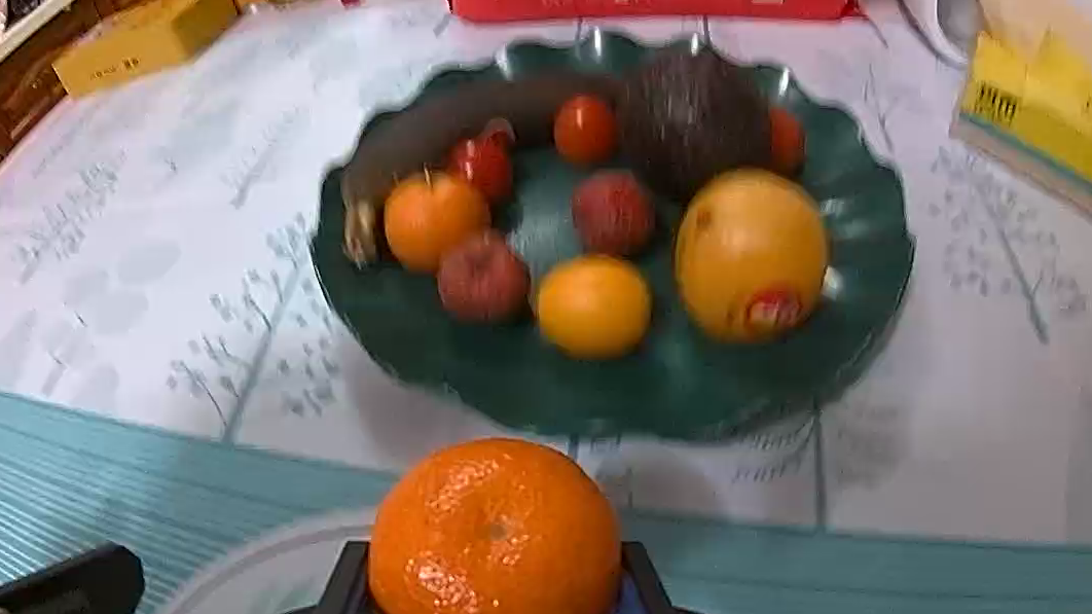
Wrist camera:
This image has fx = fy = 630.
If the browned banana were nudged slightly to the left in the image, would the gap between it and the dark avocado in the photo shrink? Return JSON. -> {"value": "no"}
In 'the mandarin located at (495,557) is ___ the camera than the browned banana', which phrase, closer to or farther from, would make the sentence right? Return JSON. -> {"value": "closer to"}
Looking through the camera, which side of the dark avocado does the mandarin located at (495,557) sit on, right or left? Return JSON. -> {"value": "left"}
